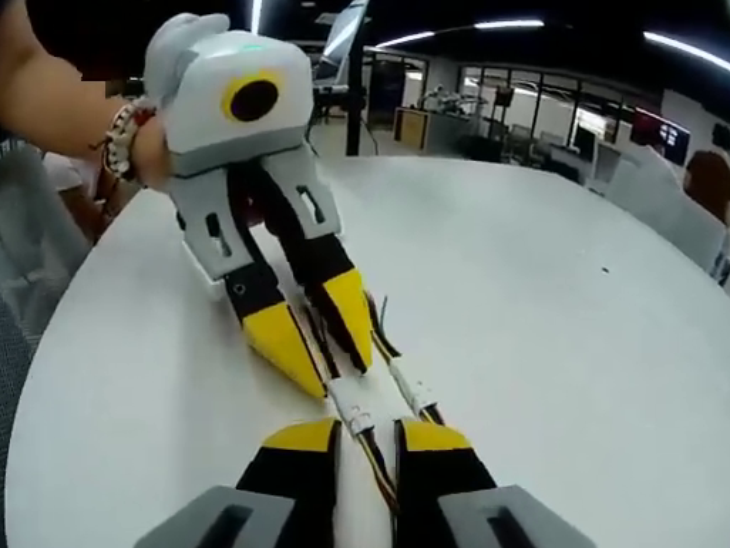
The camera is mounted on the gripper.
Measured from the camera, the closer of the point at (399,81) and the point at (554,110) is the point at (554,110).
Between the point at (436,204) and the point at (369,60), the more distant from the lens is the point at (369,60).
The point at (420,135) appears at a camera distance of 15.3 ft.
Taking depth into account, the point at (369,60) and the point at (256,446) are 21.7 ft apart.
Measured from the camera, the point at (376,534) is 0.3 ft away.
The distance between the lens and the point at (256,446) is 0.4 ft.
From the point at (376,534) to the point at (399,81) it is 21.3 ft.
